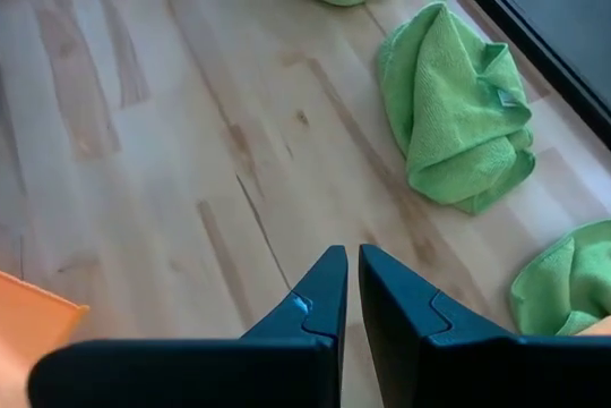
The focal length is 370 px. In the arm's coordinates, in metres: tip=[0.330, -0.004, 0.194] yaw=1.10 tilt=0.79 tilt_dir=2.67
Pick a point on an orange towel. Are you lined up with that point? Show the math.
Orange towel: pixel (22, 321)
Where the gripper would land if lowered vertically: (336, 331)
Offset right in the picture ≈ -0.211 m
Offset up in the picture ≈ -0.001 m
Picture right, in the arm's axes = (cos(yaw), sin(yaw)) = (cos(1.10), sin(1.10)) = (0.454, 0.891)
Picture up, in the arm's axes = (-sin(yaw), cos(yaw)) = (-0.891, 0.454)
Move = offset right × picture right + offset up × picture up = -0.211 × (0.454, 0.891) + (-0.001) × (-0.891, 0.454) = (-0.095, -0.188) m
Goal = tip + move = (0.330, -0.004) + (-0.095, -0.188) = (0.235, -0.192) m
Length of the move = √((-0.095)² + (-0.188)²) = 0.211 m
Lined up (within 0.02 m)? 0.211 ≥ 0.02, so no
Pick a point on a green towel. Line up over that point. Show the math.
Green towel: pixel (458, 113)
Where the gripper would land if lowered vertically: (336, 331)
Offset right in the picture ≈ 0.110 m
Offset up in the picture ≈ 0.181 m
Picture right, in the arm's axes = (cos(yaw), sin(yaw)) = (cos(1.10), sin(1.10)) = (0.454, 0.891)
Picture up, in the arm's axes = (-sin(yaw), cos(yaw)) = (-0.891, 0.454)
Move = offset right × picture right + offset up × picture up = 0.110 × (0.454, 0.891) + 0.181 × (-0.891, 0.454) = (-0.111, 0.180) m
Goal = tip + move = (0.330, -0.004) + (-0.111, 0.180) = (0.219, 0.176) m
Length of the move = √((-0.111)² + 0.180²) = 0.211 m
Lined up to begin with (within 0.02 m)? 0.211 ≥ 0.02, so no
